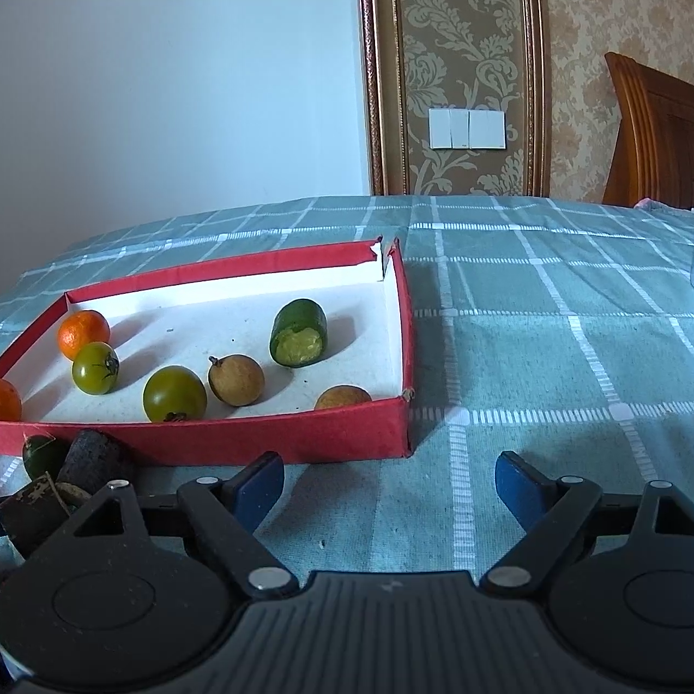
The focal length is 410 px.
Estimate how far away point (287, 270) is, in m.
0.31
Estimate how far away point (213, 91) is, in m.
0.68
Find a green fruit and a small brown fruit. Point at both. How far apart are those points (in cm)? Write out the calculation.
Green fruit: pixel (174, 394), depth ≈ 18.1 cm
Small brown fruit: pixel (235, 377), depth ≈ 19.9 cm
Gap in the image plane ≈ 2.8 cm
Depth gap = 19.9 − 18.1 = 1.8 cm
Distance = √(gap in the image plane² + depth gap²) = √(2.8² + 1.8²) = 3.3 cm
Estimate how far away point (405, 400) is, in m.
0.16
